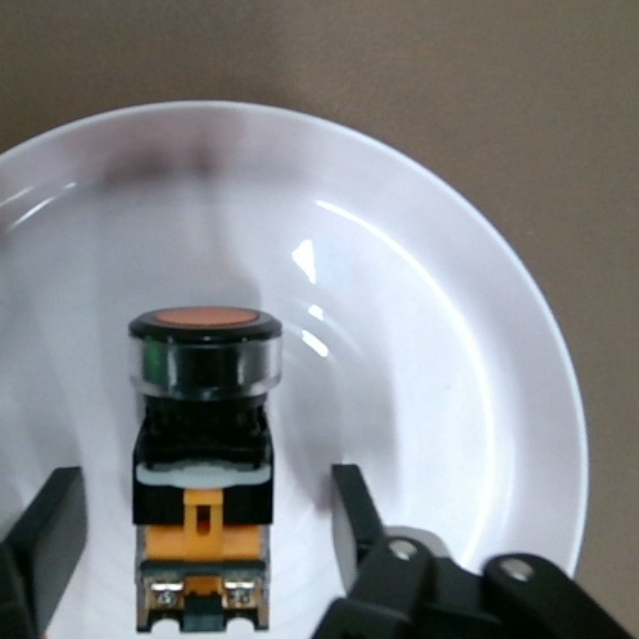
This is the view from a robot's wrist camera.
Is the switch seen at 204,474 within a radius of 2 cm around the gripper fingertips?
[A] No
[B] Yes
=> A
